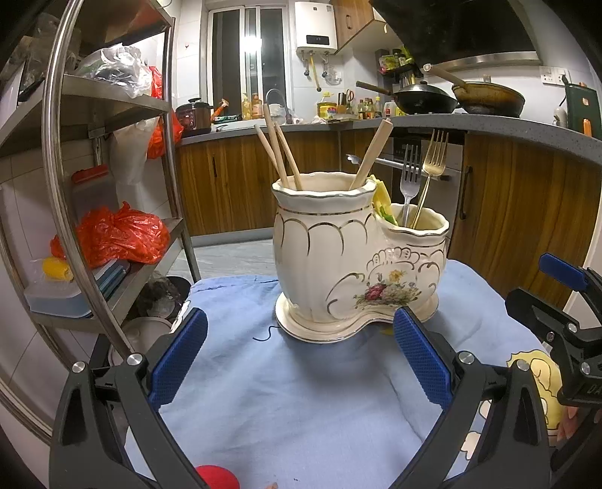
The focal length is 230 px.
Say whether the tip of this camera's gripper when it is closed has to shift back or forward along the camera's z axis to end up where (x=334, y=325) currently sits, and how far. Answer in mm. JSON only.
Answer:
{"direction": "forward", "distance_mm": 76}

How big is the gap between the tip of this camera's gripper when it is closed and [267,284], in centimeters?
17.1

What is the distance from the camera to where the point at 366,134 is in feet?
3.422

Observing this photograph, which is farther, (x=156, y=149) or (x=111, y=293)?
(x=156, y=149)

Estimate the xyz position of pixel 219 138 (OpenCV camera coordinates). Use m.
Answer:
(-0.499, -0.683, 1.292)

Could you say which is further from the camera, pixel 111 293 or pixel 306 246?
pixel 111 293

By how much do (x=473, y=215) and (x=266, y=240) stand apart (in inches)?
53.37

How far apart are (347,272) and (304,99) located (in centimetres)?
202.7

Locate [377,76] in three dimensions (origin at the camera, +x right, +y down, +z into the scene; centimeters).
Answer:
(66.4, -142.0, 145.9)

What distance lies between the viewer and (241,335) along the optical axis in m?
0.220

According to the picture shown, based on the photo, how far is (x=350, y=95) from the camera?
5.150 ft

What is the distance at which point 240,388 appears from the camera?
0.167 meters

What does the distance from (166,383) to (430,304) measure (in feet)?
0.818

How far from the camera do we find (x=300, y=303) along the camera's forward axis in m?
0.194

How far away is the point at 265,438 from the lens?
0.416 feet

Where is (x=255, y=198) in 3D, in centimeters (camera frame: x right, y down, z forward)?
(-28.4, -32.1, 151.4)

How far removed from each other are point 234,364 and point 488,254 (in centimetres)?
60.5

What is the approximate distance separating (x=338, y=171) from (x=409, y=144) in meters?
0.814

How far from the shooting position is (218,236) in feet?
5.204

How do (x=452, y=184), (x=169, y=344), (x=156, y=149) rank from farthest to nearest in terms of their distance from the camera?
(x=156, y=149) → (x=452, y=184) → (x=169, y=344)

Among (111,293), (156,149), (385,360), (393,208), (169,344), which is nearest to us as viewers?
(169,344)

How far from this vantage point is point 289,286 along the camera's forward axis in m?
0.191

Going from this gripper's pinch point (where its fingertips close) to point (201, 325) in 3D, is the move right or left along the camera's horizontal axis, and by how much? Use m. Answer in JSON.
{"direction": "left", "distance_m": 0.047}

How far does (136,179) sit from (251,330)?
996 mm

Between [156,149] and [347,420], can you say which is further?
[156,149]

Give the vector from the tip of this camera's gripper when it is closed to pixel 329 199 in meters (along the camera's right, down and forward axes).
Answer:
(0.021, -0.065, 0.019)

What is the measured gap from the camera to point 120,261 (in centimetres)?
40.6
